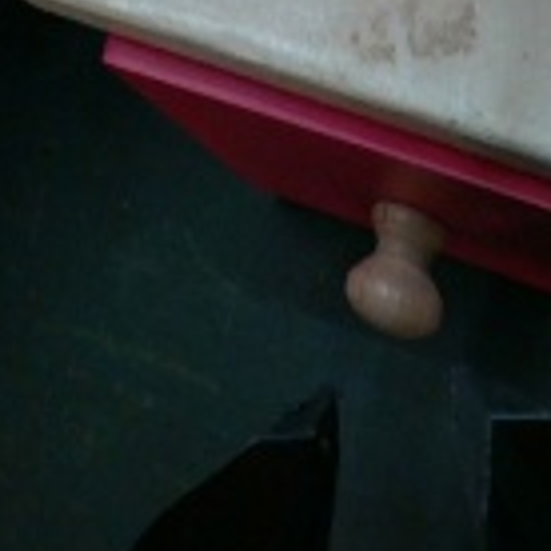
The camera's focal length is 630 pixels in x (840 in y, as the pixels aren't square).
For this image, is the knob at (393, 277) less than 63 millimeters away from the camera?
no
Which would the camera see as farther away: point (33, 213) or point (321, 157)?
point (33, 213)
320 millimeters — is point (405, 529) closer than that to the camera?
yes
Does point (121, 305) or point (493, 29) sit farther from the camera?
point (121, 305)
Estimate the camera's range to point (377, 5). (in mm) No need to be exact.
102 millimeters
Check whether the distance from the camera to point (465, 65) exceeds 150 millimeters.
no
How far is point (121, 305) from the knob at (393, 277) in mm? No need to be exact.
120 millimeters
